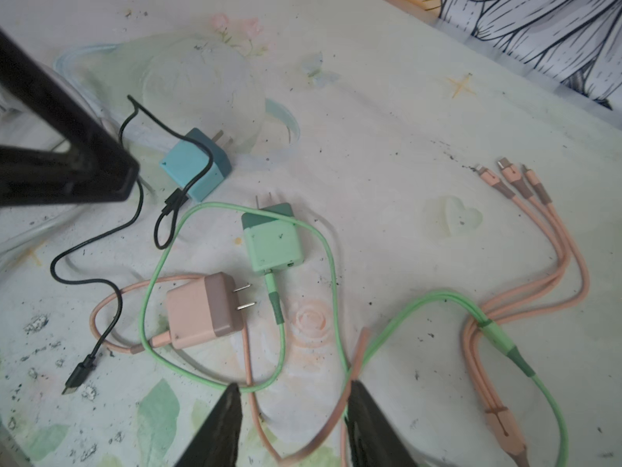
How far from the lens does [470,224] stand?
9.39 inches

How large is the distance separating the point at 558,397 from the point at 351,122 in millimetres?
267

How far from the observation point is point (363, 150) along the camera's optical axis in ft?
0.844

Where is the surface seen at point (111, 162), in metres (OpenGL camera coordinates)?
(-0.065, 0.021, -0.082)

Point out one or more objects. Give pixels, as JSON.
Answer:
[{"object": "pink cord", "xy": [358, 351]}]

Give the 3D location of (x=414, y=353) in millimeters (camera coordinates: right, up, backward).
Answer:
(78, -87, -202)

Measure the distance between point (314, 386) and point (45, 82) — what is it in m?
0.202

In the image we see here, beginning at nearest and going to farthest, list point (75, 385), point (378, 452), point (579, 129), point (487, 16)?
point (378, 452), point (75, 385), point (579, 129), point (487, 16)

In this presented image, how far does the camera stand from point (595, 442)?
19.1 centimetres

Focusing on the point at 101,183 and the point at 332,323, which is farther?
the point at 332,323

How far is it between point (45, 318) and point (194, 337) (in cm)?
13.6

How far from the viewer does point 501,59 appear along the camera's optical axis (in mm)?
322

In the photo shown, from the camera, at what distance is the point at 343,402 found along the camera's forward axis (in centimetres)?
17.4

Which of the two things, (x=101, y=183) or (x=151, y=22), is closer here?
(x=101, y=183)

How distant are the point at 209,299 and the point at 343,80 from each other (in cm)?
24.3

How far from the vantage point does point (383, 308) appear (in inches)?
8.30

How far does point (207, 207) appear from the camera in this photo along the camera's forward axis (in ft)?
0.754

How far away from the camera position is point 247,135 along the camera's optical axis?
0.256m
